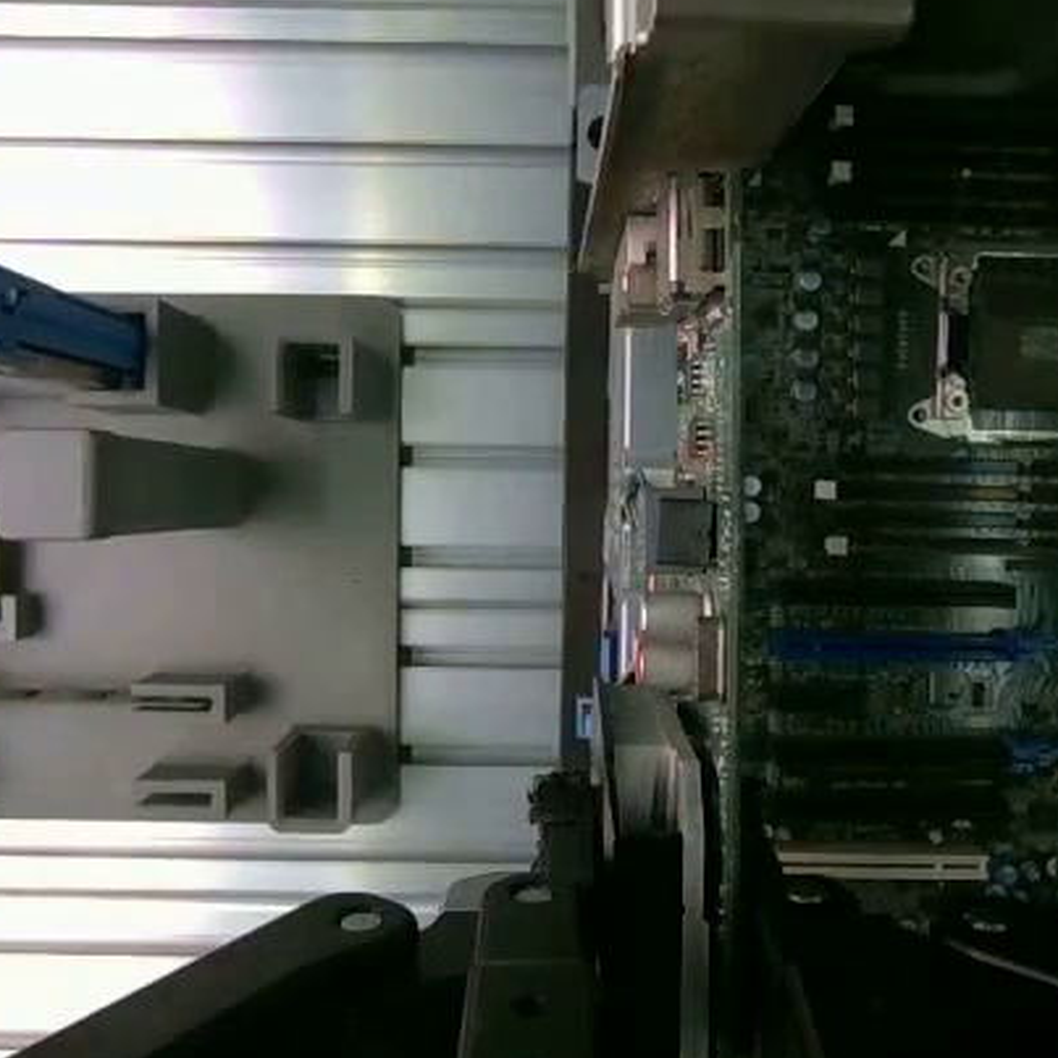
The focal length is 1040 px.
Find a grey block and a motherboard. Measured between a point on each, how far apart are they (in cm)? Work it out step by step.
Grey block: at (64, 484), depth ~ 26.4 cm
Motherboard: at (1022, 515), depth ~ 39.2 cm
Difference across the image ~ 29.9 cm
Depth difference = 39.2 - 26.4 = 12.8 cm
Straight-line distance = sqrt(difference across the image**2 + depth difference**2) = sqrt(29.9**2 + 12.8**2) = 32.5 cm
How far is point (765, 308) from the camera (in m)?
0.389
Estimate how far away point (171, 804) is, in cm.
38.5
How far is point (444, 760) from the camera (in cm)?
41.4
